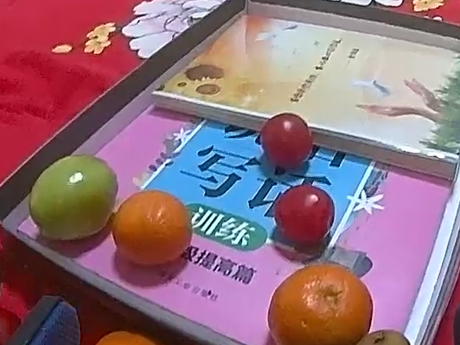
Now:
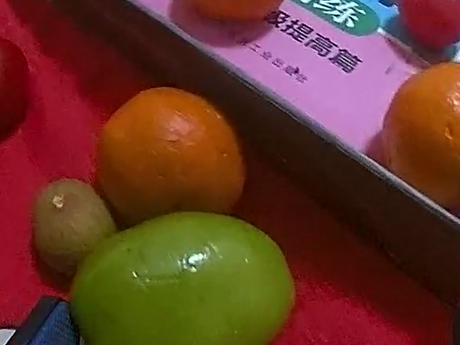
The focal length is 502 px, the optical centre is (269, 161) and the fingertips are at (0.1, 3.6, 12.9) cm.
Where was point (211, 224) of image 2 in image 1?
out of view
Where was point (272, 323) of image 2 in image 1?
out of view
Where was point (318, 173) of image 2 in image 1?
out of view
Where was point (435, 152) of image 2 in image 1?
[299, 339]
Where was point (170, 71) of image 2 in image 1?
[119, 314]
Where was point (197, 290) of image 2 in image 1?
out of view
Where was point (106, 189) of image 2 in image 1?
out of view
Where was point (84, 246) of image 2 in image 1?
out of view
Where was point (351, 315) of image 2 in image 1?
out of view
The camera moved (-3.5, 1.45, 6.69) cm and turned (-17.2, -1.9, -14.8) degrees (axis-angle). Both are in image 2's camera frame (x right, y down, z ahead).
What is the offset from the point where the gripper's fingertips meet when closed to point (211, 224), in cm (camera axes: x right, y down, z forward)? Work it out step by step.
Match in image 1: out of view, so can't triangulate
Depth by eye ≈ 11.8 cm
Right of the camera = (x − centre x) × depth / focal length = (211 − 269) × 11.8 / 502 = -1.4 cm
Down from the camera = (y − centre y) × depth / focal length = (224 − 161) × 11.8 / 502 = 1.5 cm
From the fingertips = (right, down, depth) − fingertips = (-1.4, 1.5, 11.8) − (0.1, 3.6, 12.9) = (-1.5, -2.1, -1.1) cm
Would the fingertips close on that exact spot? no
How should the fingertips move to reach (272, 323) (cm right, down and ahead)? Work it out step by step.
Match in image 1: out of view, so can't triangulate
Depth by eye ≈ 11.4 cm
Right of the camera = (x − centre x) × depth / focal length = (272 − 269) × 11.4 / 502 = 0.1 cm
Down from the camera = (y − centre y) × depth / focal length = (323 − 161) × 11.4 / 502 = 3.7 cm
From the fingertips = (right, down, depth) − fingertips = (0.1, 3.7, 11.4) − (0.1, 3.6, 12.9) = (0.0, 0.1, -1.5) cm
Would the fingertips close on that exact spot? yes
